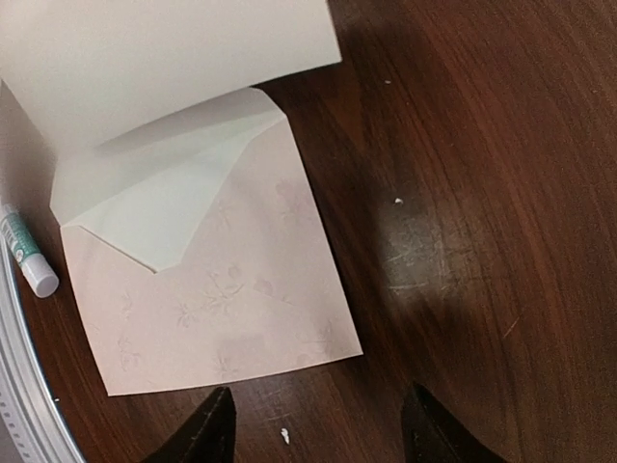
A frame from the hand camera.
How much larger is the depth of the point at [122, 298] than that of the point at [593, 151]?
a) 0.028 metres b) 0.040 metres c) 0.083 metres d) 0.058 metres
b)
Depth of the point at [371, 313] from the viewer?
a) 0.136 metres b) 0.065 metres c) 0.015 metres d) 0.031 metres
a)
Please report the distance between the lens and the point at [505, 249].
a) 0.256 metres b) 0.126 metres c) 0.518 metres
b)
Is it more than 0.21 metres from the camera to the point at [504, 64]?
a) Yes b) No
b)
Looking at this photo, what's the depth of the point at [493, 366]?
a) 0.124 metres b) 0.220 metres
a)
